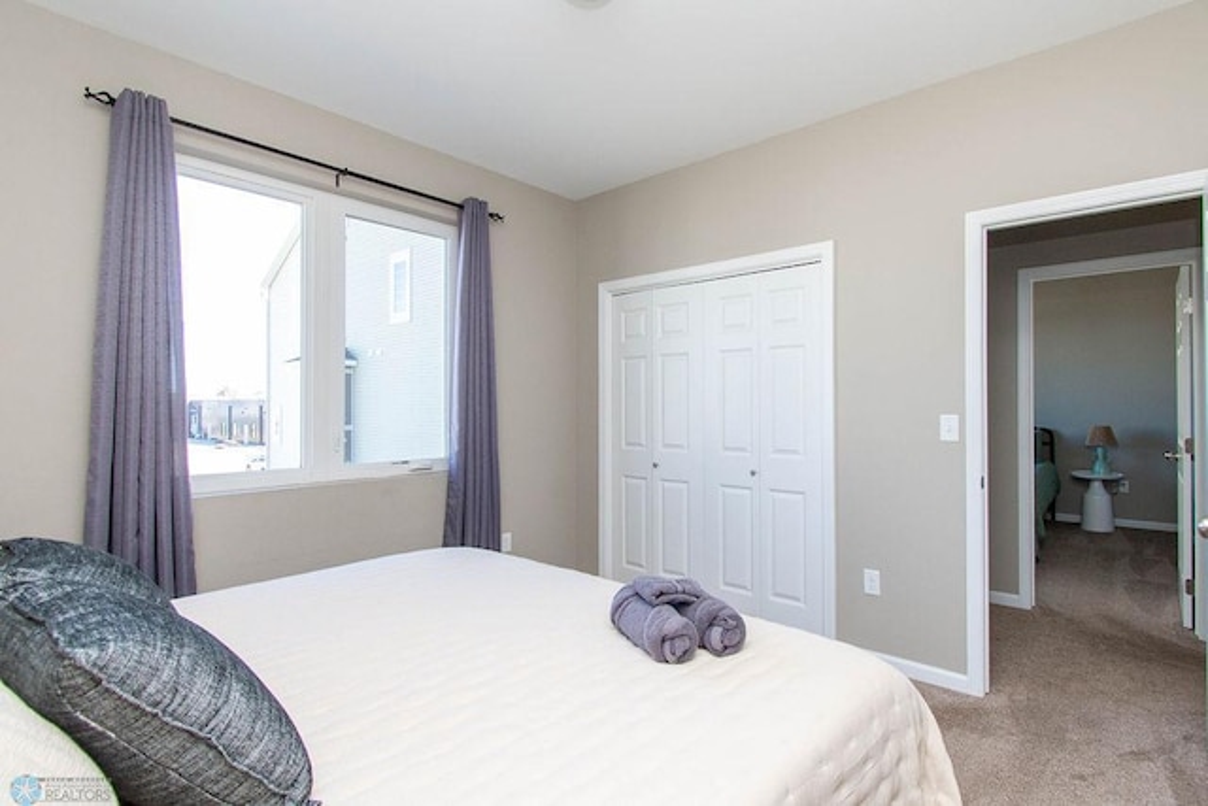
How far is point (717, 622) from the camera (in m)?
1.482
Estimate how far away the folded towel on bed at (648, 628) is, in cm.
143.9
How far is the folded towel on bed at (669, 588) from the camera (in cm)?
159.4
